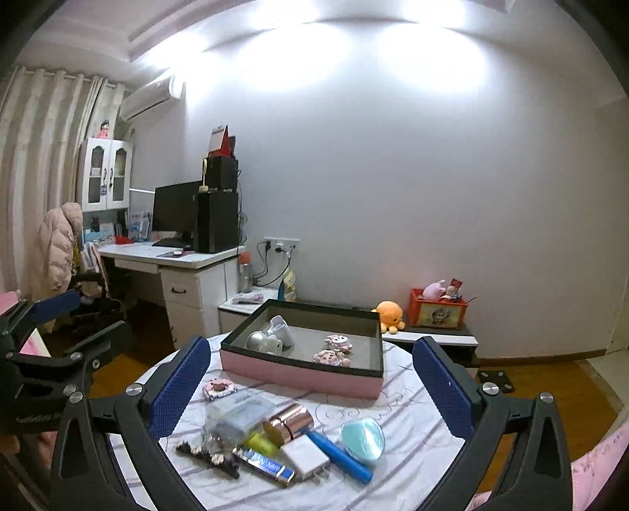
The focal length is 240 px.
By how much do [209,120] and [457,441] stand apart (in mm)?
2112

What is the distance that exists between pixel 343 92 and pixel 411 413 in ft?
5.352

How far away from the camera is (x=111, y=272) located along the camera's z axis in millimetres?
1509

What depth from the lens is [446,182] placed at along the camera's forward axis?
1210 millimetres

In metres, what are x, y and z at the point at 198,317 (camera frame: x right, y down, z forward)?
(-0.597, 0.259, 1.191)

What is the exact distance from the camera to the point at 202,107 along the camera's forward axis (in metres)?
1.479

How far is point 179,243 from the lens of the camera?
1.508m

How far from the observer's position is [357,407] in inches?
12.64

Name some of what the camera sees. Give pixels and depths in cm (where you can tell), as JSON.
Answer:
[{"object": "teal disc", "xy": [363, 438], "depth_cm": 23.4}, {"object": "white charger", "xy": [306, 455], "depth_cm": 22.0}, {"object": "copper cylinder", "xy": [289, 422], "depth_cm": 25.4}, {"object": "clear bag", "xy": [236, 416]}, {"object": "round table", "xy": [397, 396], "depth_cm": 33.7}, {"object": "pink-walled tray", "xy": [302, 373], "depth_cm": 35.6}]

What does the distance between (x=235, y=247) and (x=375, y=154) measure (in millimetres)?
1045

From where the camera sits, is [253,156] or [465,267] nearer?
[465,267]

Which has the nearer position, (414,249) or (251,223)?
(414,249)

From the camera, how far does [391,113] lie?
1.193 meters

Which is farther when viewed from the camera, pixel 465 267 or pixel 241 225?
pixel 241 225

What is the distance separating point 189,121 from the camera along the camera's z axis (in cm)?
153.3

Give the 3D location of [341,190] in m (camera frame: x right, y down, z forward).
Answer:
(0.190, -0.467, 1.380)

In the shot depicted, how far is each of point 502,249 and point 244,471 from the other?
5.522ft

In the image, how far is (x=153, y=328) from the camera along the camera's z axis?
5.776 ft
